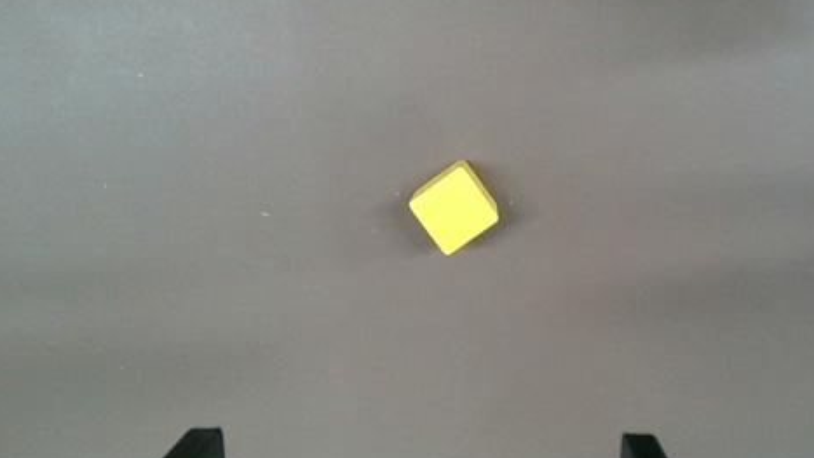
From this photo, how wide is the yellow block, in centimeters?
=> roughly 5 cm
